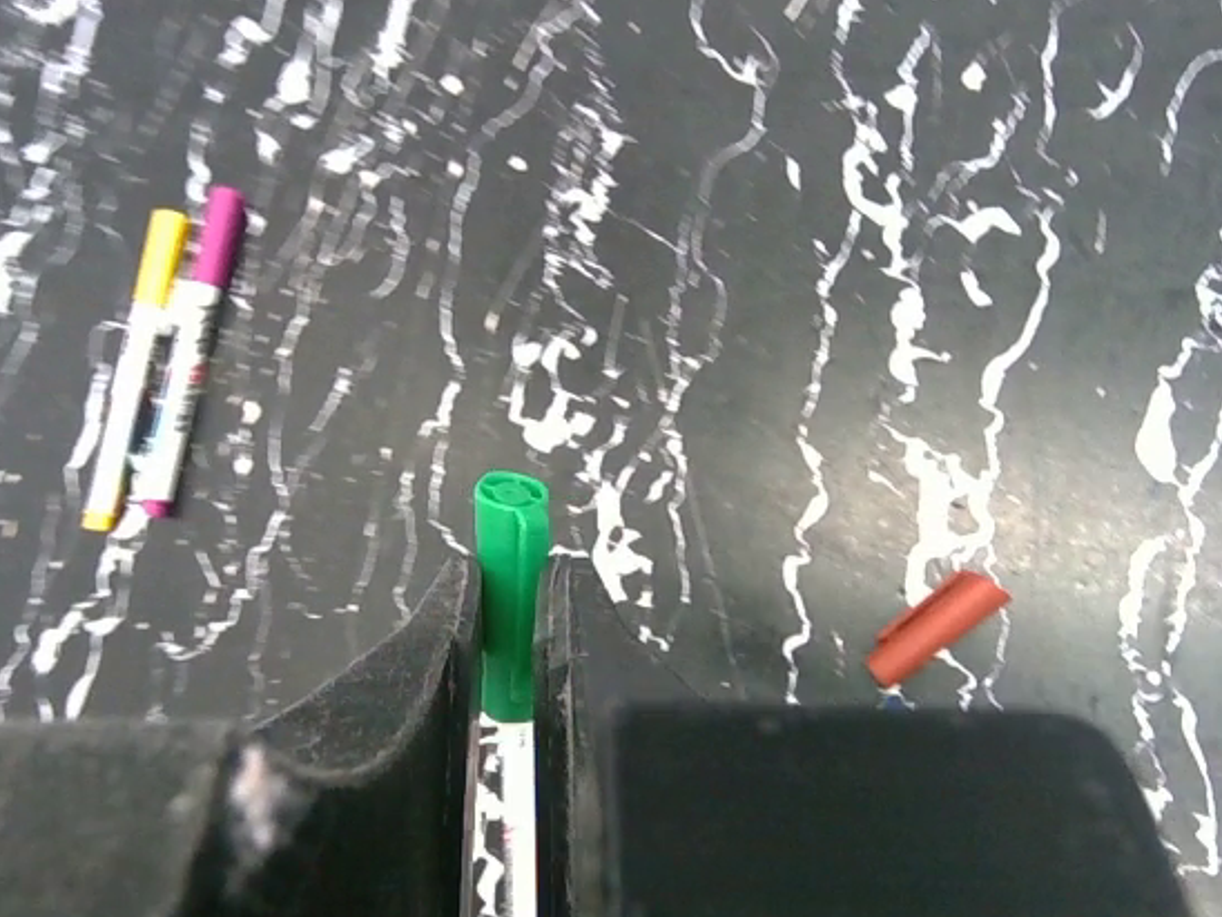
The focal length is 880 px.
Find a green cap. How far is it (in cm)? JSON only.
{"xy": [513, 532], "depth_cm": 13.6}
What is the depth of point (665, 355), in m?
0.293
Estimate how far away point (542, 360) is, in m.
0.310
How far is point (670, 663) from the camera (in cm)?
27.8
